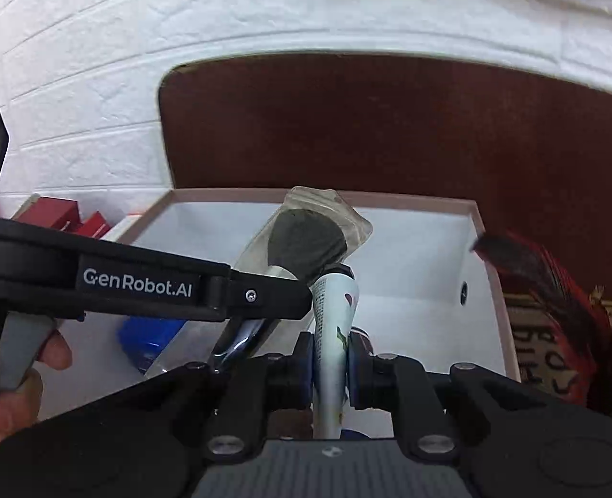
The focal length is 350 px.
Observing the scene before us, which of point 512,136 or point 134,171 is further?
point 134,171

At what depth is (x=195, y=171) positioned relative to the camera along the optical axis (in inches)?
13.82

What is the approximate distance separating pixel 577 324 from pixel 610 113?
20.4cm

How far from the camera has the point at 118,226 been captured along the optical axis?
39.9cm

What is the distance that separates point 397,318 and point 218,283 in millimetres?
277

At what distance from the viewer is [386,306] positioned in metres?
0.365

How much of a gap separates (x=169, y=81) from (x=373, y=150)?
20.8cm

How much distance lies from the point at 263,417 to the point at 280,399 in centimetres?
2.2

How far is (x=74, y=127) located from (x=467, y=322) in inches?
19.49

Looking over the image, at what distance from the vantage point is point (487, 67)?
0.230 metres

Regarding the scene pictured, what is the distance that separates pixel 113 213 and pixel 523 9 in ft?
1.690

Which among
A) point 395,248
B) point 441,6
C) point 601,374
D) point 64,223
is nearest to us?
point 601,374

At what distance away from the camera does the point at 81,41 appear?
30.5cm

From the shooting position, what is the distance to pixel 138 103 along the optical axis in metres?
0.340

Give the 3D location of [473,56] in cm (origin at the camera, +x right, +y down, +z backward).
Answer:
(13.7, -16.2, -24.4)

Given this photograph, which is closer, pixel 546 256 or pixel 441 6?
pixel 546 256

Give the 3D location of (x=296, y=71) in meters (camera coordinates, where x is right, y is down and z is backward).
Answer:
(-0.010, -0.148, -0.274)

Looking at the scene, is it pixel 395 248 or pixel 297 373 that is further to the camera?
pixel 395 248

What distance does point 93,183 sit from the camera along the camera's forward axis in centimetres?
41.5

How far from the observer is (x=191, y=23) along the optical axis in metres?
0.281

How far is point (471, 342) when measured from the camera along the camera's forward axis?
0.807 feet

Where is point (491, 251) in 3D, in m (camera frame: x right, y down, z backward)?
(0.107, 0.001, -0.188)

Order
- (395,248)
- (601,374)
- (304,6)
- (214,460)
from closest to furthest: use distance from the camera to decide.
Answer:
(214,460) → (601,374) → (304,6) → (395,248)
